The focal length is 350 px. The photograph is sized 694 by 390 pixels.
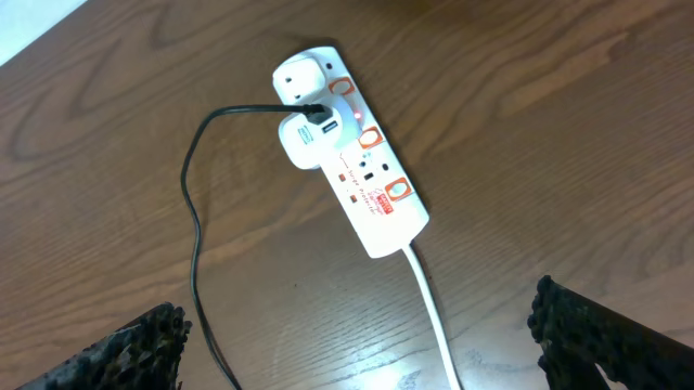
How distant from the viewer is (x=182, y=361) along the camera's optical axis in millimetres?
392

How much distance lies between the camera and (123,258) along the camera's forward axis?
40.7cm

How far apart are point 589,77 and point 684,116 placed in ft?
0.264

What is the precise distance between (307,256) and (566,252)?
242 mm

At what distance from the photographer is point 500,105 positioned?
0.322 meters

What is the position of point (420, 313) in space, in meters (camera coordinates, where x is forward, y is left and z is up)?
(0.339, -0.074, -0.116)

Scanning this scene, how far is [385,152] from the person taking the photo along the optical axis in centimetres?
32.3

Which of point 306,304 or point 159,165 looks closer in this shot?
point 306,304

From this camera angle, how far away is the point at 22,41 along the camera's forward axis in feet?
1.388

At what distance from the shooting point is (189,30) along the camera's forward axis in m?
0.385

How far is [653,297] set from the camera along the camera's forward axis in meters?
0.298

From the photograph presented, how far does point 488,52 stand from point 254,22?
0.782 feet

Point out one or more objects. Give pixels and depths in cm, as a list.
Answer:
- charger (193, 217): 38.4 cm
- socket (351, 163): 32.4 cm

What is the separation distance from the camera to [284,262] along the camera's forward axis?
14.42 inches

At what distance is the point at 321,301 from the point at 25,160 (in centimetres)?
41.0

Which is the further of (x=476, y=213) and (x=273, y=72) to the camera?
(x=273, y=72)

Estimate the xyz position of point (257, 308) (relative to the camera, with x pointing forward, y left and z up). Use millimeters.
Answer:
(373, 92, -122)

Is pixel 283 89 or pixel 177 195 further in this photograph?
pixel 177 195
